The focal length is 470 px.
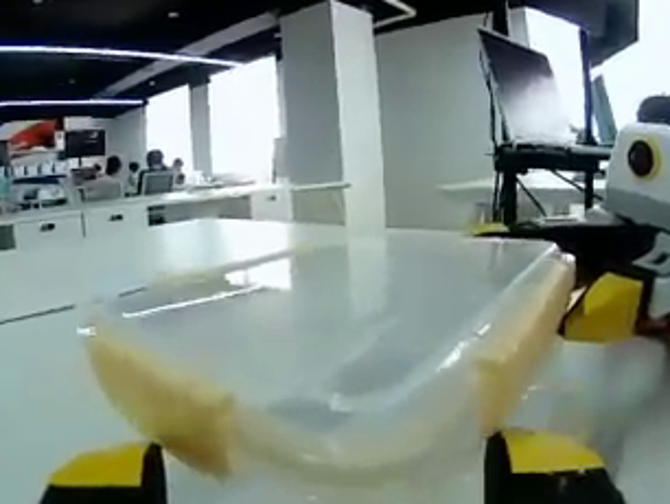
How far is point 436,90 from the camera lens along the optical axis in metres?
4.662

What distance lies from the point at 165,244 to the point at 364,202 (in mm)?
3819

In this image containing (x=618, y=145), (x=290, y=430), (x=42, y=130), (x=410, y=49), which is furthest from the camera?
(x=42, y=130)

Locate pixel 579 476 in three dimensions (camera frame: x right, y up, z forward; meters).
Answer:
(0.049, -0.045, 0.075)

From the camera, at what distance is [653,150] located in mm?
227

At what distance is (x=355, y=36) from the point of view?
171.55 inches

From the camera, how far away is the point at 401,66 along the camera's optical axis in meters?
4.825

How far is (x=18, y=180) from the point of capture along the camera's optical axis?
4.874 m

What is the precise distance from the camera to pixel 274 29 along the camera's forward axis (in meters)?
4.878

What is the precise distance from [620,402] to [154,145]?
630.3 centimetres

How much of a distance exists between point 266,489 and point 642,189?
0.265 m

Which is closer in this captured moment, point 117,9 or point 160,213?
point 160,213

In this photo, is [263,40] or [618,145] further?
[263,40]

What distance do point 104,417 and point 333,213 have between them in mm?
4161

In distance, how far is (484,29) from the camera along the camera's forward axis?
829 mm

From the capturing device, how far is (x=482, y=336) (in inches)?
4.44

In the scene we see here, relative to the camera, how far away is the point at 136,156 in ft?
19.037

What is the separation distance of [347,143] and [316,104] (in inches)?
19.83

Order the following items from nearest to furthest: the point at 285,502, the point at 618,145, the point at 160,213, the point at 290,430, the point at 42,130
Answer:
the point at 290,430 < the point at 285,502 < the point at 618,145 < the point at 160,213 < the point at 42,130

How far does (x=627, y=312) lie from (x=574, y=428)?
62mm

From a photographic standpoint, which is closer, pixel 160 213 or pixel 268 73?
pixel 160 213

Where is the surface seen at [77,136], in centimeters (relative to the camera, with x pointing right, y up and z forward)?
(-308.5, 135.7, 482.2)

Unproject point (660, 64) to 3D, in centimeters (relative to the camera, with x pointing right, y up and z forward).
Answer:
(314.8, 172.3, 334.9)
